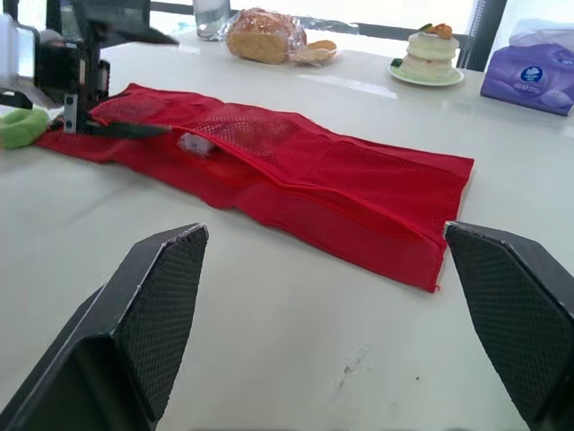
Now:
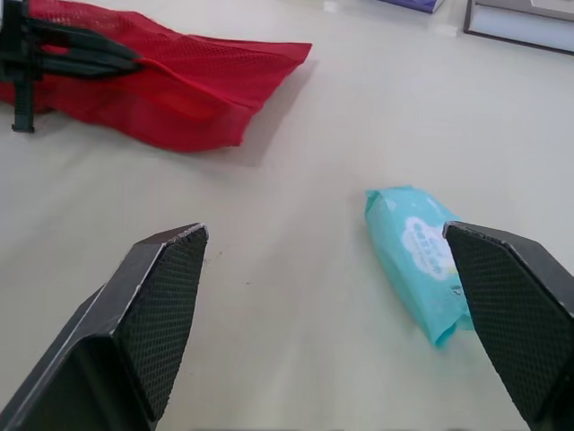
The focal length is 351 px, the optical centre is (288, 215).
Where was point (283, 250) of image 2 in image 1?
[433, 371]
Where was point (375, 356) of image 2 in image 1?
out of view
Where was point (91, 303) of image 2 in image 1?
on the gripper
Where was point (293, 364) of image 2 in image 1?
out of view
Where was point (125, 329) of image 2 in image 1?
on the gripper
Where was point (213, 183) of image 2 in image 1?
[353, 282]
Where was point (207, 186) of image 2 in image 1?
[348, 285]
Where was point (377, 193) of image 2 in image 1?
hidden
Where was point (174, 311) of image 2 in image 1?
on the gripper
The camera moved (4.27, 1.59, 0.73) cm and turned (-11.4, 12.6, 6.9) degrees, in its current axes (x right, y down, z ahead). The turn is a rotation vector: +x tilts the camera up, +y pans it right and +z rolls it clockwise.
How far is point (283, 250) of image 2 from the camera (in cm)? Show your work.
Same point in image 1: (433, 371)
Lens distortion: small
Without the rotation = (433, 371) rotated by (11.4, -12.6, -6.9) degrees = (355, 275)
Parallax in x = 355 - 283 = 72 px
Pixels from centre = 355 - 288 = 67 px
Depth = (focal length · move right - pixels from centre · move ahead) / parallax = (351 · 4.27 - 67 · 0.73) / 72 = (1498.77 - 48.91) / 72 = 1449.86 / 72 = 20.1 cm
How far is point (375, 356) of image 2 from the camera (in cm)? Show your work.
Same point in image 1: out of view, so can't triangulate
Depth ≈ 16.0 cm
